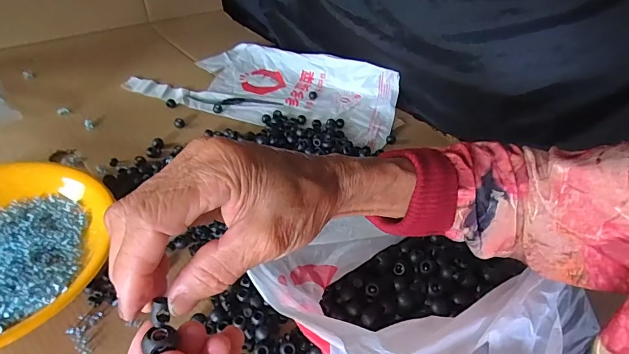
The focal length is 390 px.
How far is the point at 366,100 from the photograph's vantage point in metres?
0.739

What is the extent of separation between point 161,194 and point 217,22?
2.916 ft

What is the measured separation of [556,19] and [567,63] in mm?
61

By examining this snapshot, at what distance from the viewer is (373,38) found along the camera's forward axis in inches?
28.01

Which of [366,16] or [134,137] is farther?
[366,16]

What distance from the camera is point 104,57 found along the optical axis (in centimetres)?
80.8

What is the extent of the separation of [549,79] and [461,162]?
38.0cm

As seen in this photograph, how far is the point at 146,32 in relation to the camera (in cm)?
87.4

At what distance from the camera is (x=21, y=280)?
377mm

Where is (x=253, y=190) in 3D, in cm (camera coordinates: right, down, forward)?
(-2.7, 0.6, 17.3)

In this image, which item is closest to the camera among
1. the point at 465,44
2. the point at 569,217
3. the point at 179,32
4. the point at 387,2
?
the point at 569,217

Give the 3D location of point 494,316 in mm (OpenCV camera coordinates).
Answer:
(134, 104, 292)

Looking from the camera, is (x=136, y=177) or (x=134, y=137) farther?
(x=134, y=137)

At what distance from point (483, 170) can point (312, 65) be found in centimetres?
54.1

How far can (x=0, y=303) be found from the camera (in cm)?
35.1

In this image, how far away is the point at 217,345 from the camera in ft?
0.629

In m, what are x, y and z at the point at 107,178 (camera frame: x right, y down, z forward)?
(-0.269, 0.002, 0.511)

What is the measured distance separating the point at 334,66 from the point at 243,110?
0.208 m

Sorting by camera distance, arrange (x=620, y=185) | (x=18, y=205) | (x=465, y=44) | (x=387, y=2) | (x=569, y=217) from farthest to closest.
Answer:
(x=387, y=2), (x=465, y=44), (x=18, y=205), (x=569, y=217), (x=620, y=185)

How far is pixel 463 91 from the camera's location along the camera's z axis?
63.8 cm

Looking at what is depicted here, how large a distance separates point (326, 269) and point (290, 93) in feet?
1.510

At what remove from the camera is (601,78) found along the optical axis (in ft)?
1.713

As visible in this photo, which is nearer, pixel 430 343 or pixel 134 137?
pixel 430 343
